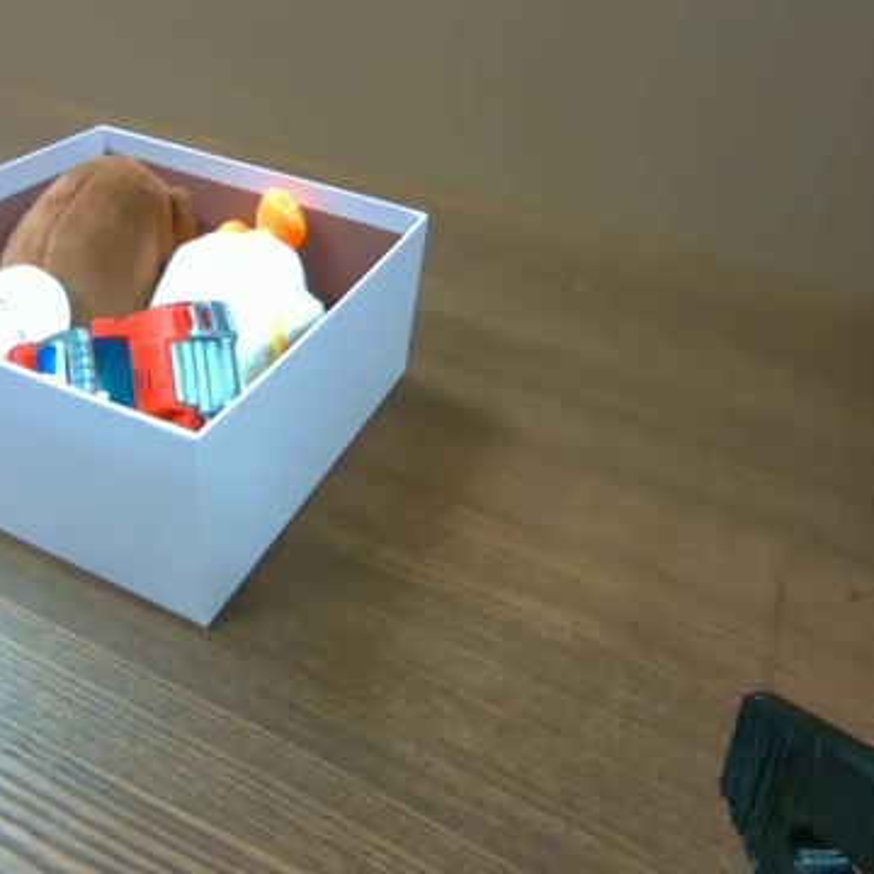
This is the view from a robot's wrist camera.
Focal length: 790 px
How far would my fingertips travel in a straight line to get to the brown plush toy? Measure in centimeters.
30.4 cm
